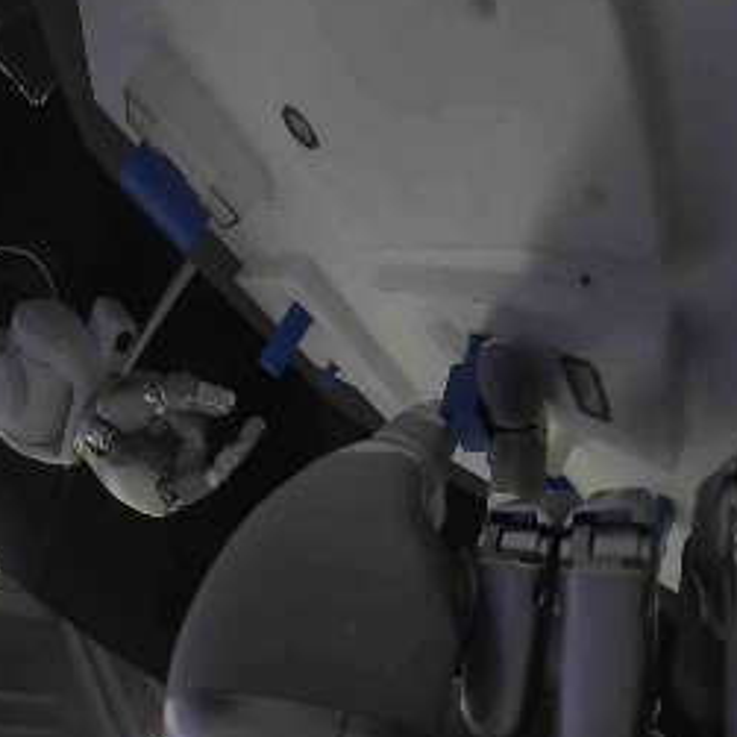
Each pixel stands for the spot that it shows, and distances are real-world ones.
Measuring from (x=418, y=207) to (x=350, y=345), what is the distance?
0.141 metres

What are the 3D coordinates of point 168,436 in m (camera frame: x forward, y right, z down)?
(0.350, -0.186, 0.044)

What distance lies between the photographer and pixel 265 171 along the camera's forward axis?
0.168 m

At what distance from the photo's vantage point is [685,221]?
0.054 metres

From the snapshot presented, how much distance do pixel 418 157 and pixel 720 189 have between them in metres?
0.060

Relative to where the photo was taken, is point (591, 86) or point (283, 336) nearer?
point (591, 86)

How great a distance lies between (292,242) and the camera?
21.3cm

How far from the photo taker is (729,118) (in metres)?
0.038

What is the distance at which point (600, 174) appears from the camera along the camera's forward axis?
5.5 centimetres

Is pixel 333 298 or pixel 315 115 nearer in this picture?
pixel 315 115

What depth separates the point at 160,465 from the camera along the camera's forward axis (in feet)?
1.081

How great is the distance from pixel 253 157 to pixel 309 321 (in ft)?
0.322

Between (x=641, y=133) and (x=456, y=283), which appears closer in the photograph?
(x=641, y=133)

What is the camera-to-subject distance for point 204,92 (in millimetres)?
149

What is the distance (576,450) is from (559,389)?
0.056 m

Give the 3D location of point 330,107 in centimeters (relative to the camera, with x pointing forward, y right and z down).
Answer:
(9.4, -1.1, -5.2)

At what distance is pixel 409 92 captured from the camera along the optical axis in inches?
2.87

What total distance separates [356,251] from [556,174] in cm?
11.2

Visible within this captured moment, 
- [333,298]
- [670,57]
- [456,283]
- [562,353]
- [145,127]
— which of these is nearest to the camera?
[670,57]

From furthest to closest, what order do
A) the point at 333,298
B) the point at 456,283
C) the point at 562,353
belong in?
the point at 333,298 > the point at 456,283 > the point at 562,353

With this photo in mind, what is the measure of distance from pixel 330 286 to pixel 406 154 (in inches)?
5.42

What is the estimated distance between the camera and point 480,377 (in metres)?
0.116

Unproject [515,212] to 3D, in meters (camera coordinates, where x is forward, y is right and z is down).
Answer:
(0.075, 0.028, -0.026)
